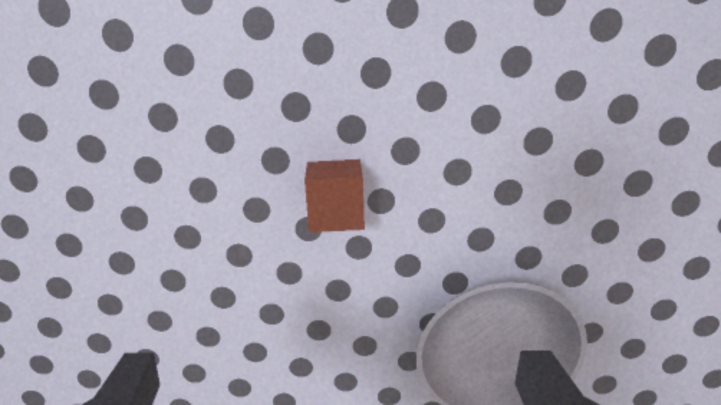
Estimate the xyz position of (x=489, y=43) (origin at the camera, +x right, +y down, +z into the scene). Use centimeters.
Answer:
(5.7, -7.1, 24.8)

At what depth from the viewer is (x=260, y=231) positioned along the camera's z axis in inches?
10.93

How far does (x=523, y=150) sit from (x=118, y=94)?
196 millimetres

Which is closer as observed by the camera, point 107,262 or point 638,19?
point 638,19

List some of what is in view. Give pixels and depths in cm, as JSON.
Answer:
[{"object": "cube", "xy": [335, 196], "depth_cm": 24.4}, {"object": "bowl", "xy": [491, 343], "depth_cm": 30.6}]

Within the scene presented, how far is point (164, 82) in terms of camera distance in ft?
0.808

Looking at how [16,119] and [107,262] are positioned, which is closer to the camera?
[16,119]

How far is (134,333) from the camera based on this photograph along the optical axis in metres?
0.298

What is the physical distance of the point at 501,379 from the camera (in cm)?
31.5

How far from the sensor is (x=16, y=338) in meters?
0.296

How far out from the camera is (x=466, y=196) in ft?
0.904

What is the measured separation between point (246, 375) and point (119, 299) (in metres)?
0.086

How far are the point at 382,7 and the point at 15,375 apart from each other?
0.295 metres

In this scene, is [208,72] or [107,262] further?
[107,262]

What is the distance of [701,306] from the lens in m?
0.308

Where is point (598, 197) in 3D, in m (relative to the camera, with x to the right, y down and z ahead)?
(0.119, -0.002, 0.279)

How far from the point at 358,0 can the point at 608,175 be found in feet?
0.490

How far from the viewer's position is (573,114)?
0.860 feet
